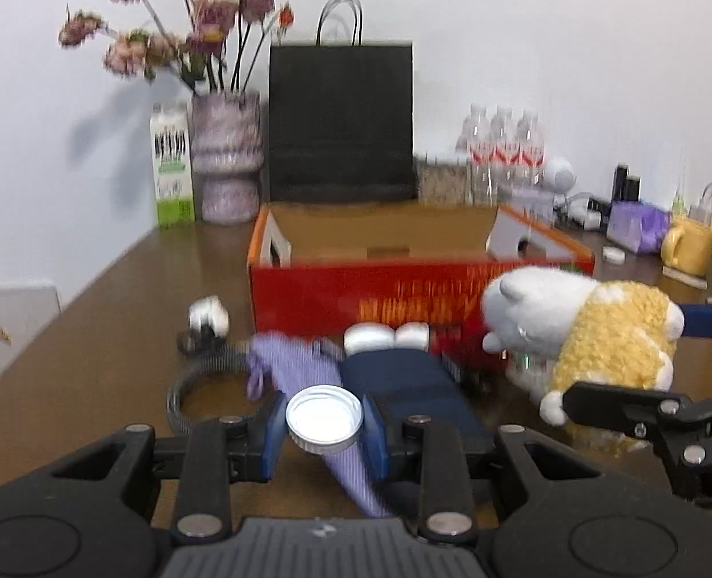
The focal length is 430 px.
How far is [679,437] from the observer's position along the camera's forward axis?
0.346 ft

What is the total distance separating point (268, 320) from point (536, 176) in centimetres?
72.2

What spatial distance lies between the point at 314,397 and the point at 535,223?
17.23 inches

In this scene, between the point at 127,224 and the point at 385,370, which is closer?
the point at 385,370

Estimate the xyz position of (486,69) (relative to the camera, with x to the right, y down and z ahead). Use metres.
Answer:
(0.282, -0.463, 0.790)

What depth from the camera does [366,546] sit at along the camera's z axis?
0.178 feet

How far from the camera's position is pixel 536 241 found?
0.486 meters

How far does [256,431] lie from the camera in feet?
0.345

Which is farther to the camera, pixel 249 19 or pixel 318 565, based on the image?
pixel 249 19

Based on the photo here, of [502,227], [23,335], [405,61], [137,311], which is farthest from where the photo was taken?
[23,335]

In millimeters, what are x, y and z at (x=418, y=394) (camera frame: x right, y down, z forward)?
(38, 63, 249)

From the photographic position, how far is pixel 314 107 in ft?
2.294

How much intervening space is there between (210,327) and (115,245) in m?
0.708

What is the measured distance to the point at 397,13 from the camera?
73.1 cm

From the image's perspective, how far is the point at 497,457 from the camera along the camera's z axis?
9.4cm

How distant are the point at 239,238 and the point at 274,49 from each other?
0.345m

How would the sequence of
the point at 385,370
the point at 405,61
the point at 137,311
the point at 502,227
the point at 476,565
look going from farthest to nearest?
the point at 405,61, the point at 502,227, the point at 137,311, the point at 385,370, the point at 476,565

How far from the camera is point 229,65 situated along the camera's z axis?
0.708 meters

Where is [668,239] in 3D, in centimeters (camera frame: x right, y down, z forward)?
(50.9, -8.1, 55.3)

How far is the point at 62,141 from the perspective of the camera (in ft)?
2.462

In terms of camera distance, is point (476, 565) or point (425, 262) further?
point (425, 262)

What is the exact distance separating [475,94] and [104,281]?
0.777 m

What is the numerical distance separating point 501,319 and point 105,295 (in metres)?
0.439
